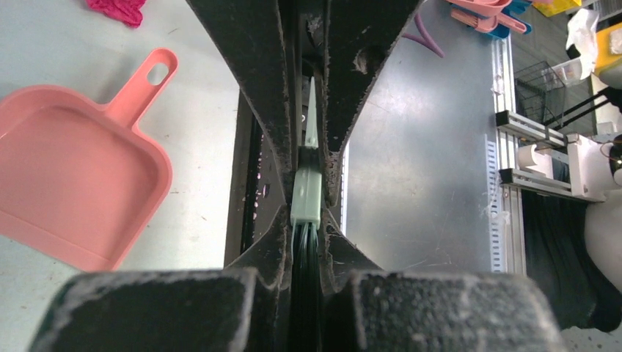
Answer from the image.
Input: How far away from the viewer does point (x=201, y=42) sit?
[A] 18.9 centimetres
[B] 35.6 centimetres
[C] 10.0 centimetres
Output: B
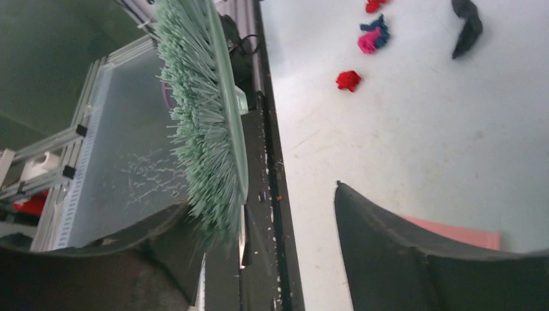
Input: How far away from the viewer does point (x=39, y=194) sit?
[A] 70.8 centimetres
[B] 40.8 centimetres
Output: A
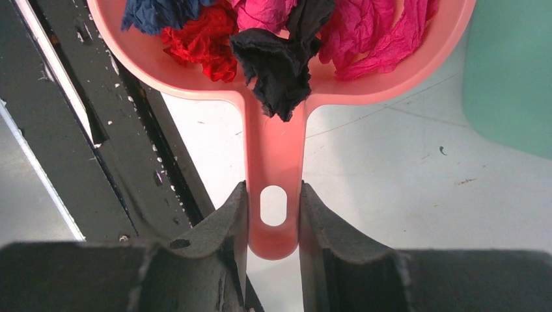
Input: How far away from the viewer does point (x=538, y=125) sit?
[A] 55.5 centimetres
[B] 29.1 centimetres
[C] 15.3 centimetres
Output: B
